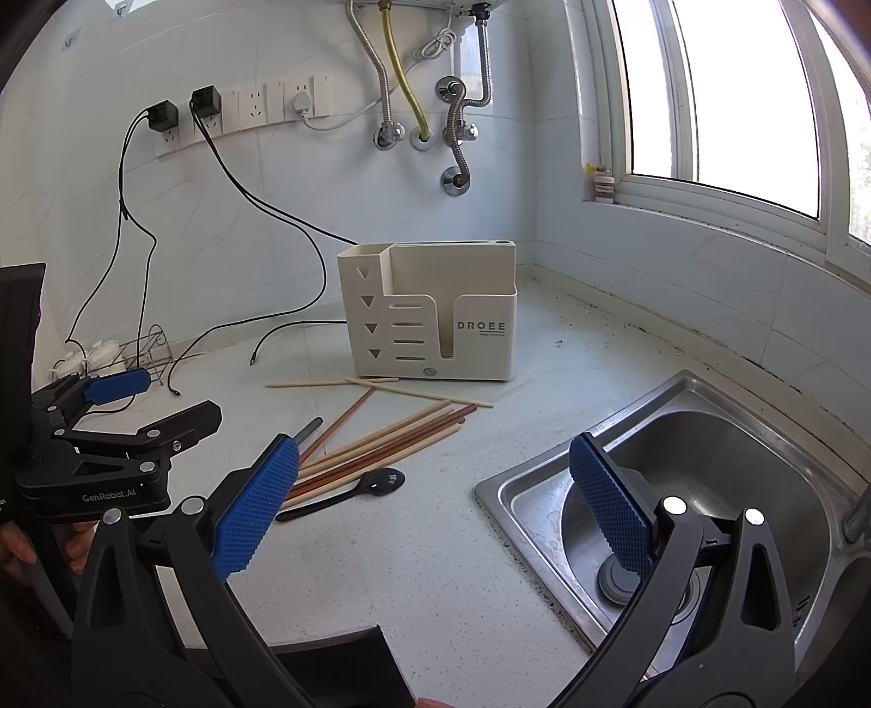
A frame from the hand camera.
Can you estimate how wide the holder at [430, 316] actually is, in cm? Around 21.2 centimeters across.
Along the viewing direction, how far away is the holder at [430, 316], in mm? Its depth is about 404 millimeters.
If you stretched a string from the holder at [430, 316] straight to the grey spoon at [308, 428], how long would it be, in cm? ~19.9 centimeters
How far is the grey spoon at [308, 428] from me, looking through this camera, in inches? I'd say 14.5 inches.
